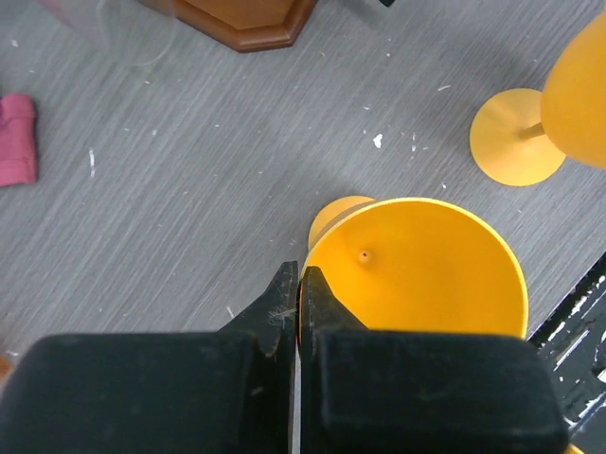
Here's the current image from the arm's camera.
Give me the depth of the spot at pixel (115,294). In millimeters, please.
approximately 318mm
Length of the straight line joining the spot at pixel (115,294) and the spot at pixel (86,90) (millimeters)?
approximately 176mm
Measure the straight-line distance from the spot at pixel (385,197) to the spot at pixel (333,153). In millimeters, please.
approximately 54mm
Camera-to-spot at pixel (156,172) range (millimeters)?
approximately 310mm
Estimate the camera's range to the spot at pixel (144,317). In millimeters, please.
approximately 317mm
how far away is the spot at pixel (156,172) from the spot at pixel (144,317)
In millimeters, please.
approximately 124mm
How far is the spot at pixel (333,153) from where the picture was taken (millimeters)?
approximately 297mm
